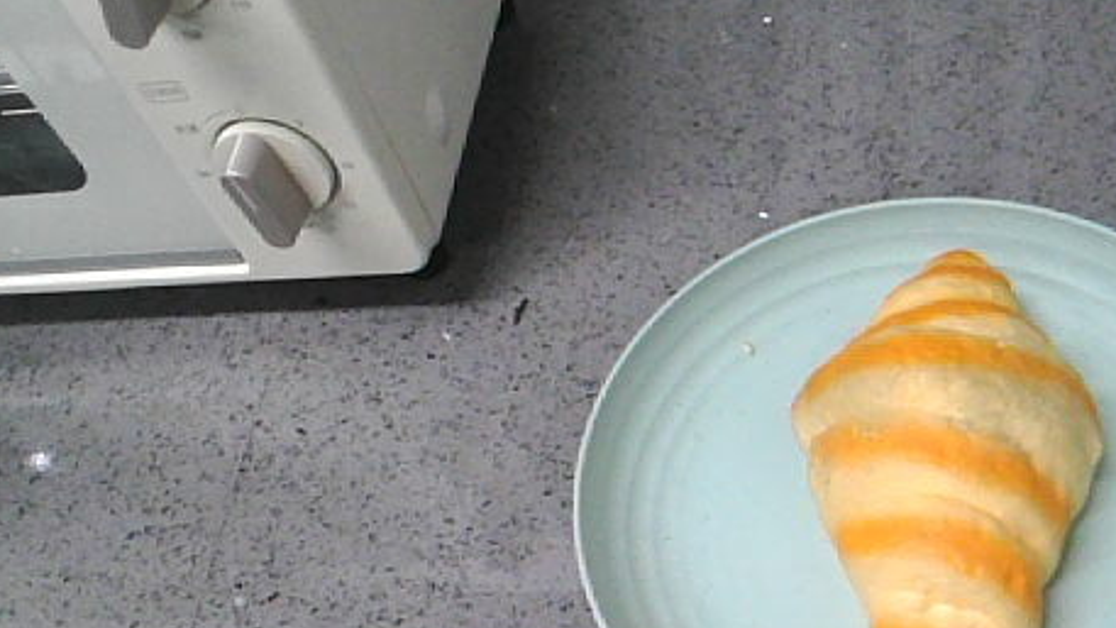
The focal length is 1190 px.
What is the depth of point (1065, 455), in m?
0.315
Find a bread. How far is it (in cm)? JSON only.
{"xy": [948, 431], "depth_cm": 30.8}
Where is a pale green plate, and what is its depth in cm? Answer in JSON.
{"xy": [704, 551], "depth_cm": 35.0}
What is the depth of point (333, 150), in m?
0.356
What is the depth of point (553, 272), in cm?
43.1
